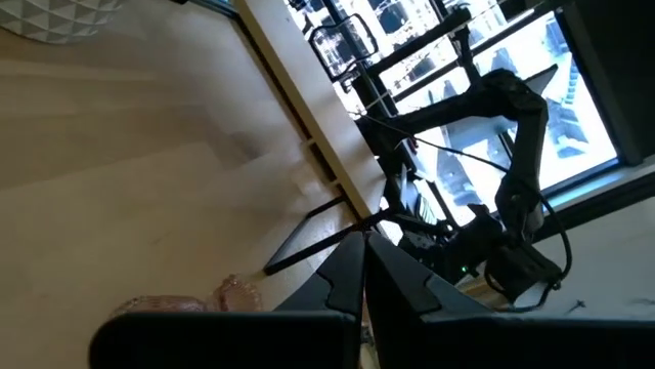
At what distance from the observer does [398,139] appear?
0.701 meters

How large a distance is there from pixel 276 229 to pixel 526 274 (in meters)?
0.328

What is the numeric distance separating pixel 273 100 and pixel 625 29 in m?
3.142

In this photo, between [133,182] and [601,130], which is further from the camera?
[601,130]

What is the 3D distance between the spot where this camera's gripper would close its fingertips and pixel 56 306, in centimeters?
20.3

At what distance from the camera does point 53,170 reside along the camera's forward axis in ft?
0.764

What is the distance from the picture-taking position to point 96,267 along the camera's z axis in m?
0.228

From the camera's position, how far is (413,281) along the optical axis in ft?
0.231

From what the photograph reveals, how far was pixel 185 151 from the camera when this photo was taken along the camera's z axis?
0.366 meters

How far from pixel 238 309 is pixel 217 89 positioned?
38.3 cm

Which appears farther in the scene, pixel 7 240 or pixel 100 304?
pixel 100 304

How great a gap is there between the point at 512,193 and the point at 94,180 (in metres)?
0.493

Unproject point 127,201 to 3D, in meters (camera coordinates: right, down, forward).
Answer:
(-0.169, 0.011, 0.273)

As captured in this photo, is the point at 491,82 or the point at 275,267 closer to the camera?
the point at 275,267

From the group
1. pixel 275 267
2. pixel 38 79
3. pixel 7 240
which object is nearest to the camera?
pixel 7 240

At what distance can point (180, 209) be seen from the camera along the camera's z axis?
32.0 cm

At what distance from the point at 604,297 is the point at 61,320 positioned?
322.1cm

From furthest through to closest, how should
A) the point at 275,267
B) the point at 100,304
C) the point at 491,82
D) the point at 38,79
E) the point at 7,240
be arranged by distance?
1. the point at 491,82
2. the point at 275,267
3. the point at 38,79
4. the point at 100,304
5. the point at 7,240

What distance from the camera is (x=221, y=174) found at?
405mm

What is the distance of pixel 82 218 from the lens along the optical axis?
23.4 cm

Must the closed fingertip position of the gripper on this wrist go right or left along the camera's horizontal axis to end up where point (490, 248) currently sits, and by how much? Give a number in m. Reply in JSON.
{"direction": "right", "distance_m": 0.214}

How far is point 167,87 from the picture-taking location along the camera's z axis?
39.1 cm

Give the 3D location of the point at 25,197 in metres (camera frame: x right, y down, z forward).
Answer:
(-0.196, 0.006, 0.210)

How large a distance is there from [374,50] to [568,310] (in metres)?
2.676

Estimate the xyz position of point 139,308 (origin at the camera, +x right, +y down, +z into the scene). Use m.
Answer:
(-0.132, 0.083, 0.227)

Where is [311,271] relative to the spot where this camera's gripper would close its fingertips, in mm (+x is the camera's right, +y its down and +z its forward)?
(-38, 104, 379)

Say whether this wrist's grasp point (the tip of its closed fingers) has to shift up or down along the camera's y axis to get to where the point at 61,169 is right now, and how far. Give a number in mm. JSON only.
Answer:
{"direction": "up", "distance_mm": 32}
